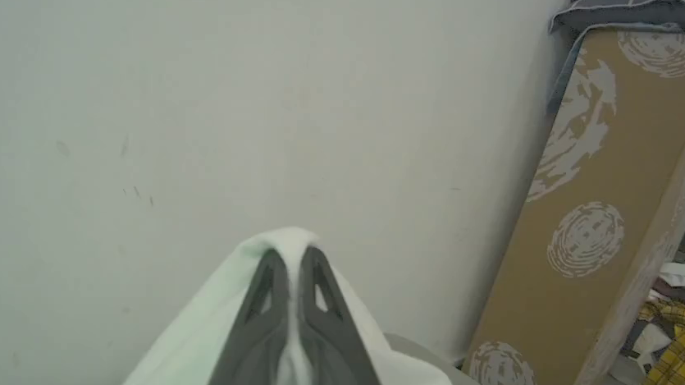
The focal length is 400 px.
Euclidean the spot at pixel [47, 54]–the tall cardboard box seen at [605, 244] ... 102.9 centimetres
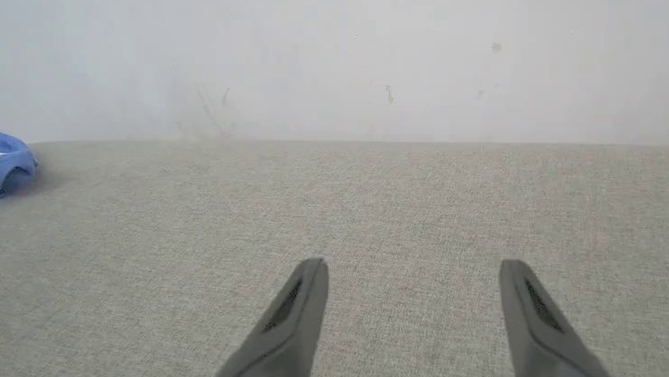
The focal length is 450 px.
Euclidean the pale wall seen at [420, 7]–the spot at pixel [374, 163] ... 21.5 centimetres
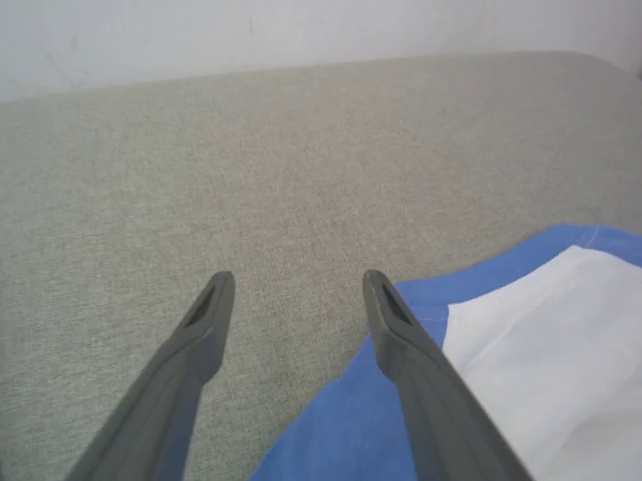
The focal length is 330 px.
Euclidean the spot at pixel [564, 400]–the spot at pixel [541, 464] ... 3.0 centimetres
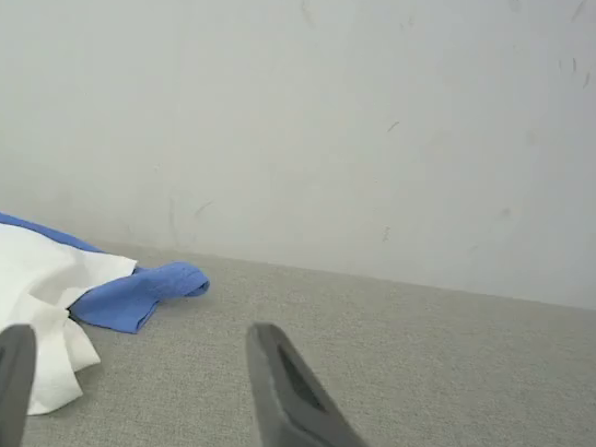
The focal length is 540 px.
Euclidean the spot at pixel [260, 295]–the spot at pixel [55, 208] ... 36.1 centimetres
